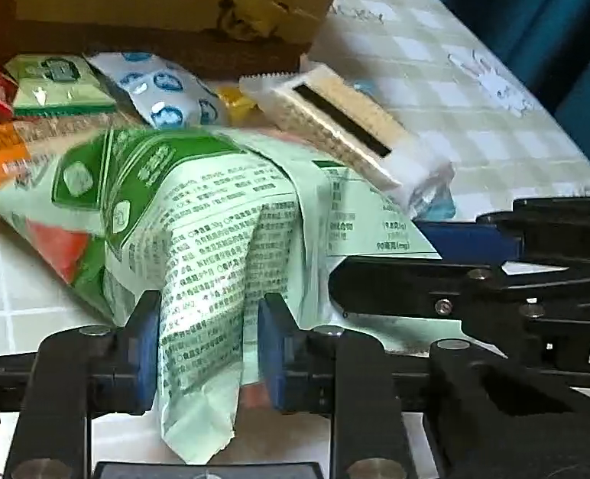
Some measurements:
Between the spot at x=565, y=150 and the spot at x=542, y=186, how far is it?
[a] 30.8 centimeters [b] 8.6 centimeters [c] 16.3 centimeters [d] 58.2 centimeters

b

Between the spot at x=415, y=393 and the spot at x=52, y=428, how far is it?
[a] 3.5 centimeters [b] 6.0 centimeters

b

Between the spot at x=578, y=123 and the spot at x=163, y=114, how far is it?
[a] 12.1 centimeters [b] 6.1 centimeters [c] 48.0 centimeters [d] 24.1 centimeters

c

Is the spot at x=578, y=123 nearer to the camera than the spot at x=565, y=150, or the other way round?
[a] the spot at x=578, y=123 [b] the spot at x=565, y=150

b

